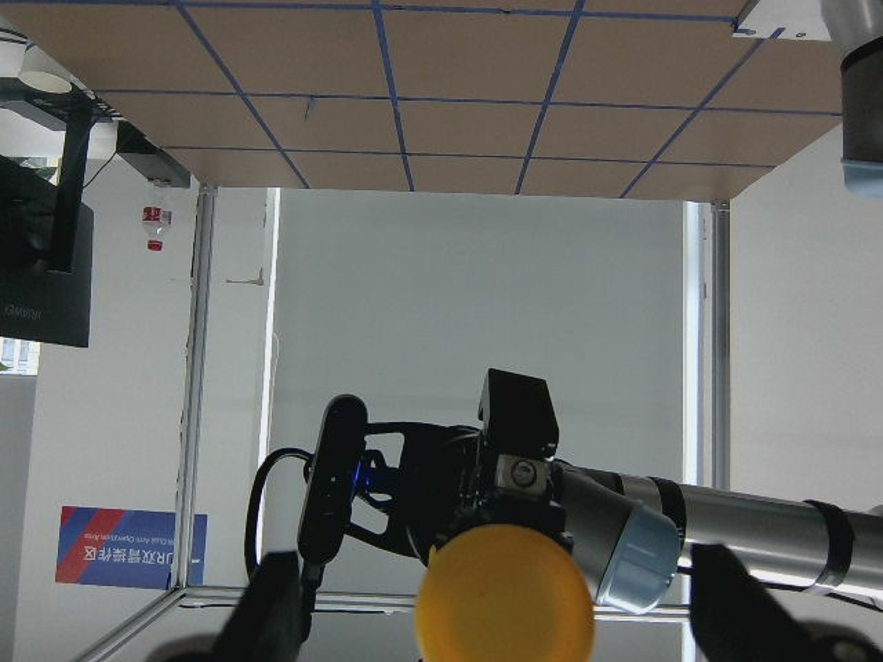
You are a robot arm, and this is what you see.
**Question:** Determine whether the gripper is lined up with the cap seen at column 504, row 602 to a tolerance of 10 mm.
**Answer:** No.

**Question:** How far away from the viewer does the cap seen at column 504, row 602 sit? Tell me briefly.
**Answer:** Estimated at 206 mm.

